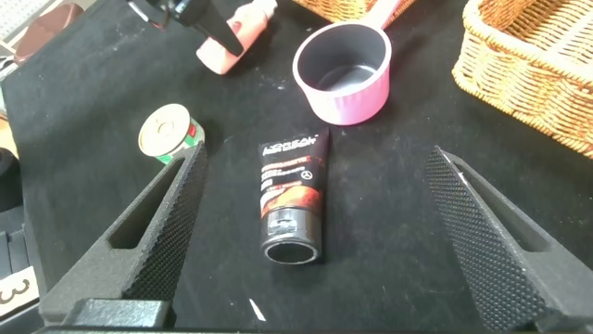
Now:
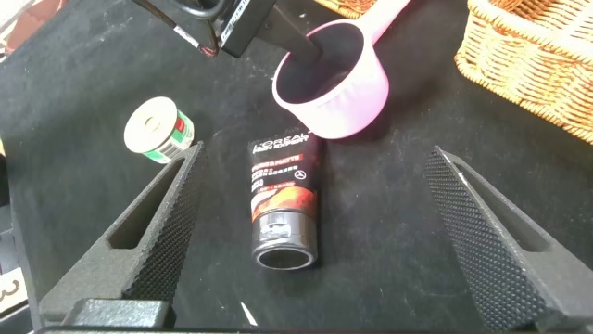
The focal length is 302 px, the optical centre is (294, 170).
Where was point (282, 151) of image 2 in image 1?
[290, 153]
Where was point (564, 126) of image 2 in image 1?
[553, 135]
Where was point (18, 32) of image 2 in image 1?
[27, 41]
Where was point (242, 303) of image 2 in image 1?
[250, 300]
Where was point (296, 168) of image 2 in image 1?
[303, 169]
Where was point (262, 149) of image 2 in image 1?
[272, 152]
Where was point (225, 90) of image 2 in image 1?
[235, 98]
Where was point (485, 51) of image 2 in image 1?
[481, 66]
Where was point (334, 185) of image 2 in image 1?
[339, 188]
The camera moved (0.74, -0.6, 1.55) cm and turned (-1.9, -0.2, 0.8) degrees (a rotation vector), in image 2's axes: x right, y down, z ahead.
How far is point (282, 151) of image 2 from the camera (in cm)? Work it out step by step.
Same point in image 1: (290, 153)
Lens distortion: small
Without the rotation = (290, 153) rotated by (1.9, 0.2, -0.8) degrees = (291, 143)
Shift in x = 291 − 282 = 9 px, too small to triangulate
Estimated depth ≈ 26.8 cm
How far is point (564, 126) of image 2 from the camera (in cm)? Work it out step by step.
Same point in image 1: (553, 135)
Lens distortion: small
Without the rotation = (553, 135) rotated by (1.9, 0.2, -0.8) degrees = (555, 121)
Shift in x = 555 − 564 = -9 px, too small to triangulate
Estimated depth ≈ 21.5 cm
